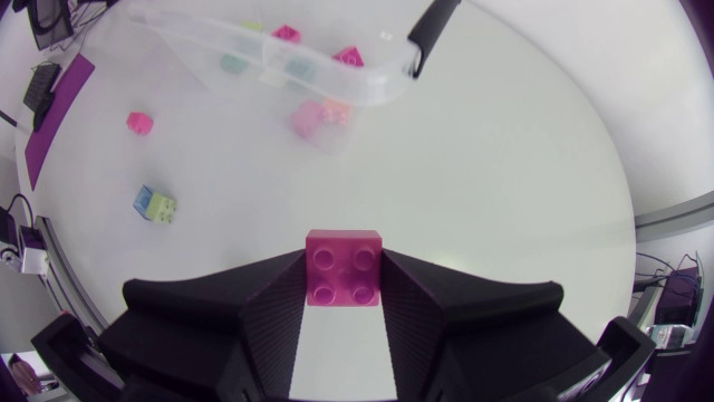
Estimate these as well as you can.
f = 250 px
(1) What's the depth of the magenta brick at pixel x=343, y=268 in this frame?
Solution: 97 millimetres
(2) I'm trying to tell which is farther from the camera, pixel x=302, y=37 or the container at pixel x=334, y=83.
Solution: pixel x=302, y=37
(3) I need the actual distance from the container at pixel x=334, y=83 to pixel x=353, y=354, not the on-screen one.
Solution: 261 millimetres
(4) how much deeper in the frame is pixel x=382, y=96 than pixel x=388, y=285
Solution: 36 millimetres
